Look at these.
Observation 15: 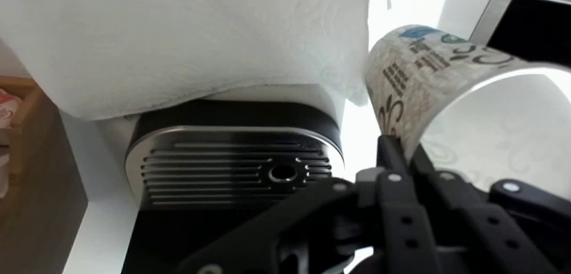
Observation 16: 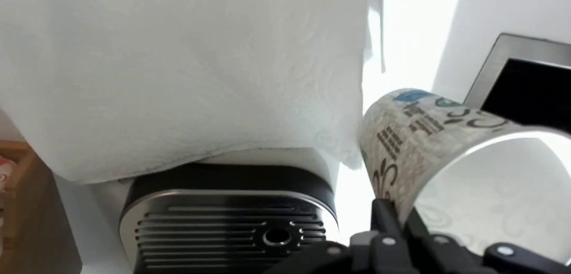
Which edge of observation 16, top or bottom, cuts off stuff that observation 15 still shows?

bottom

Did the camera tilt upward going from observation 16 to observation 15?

no

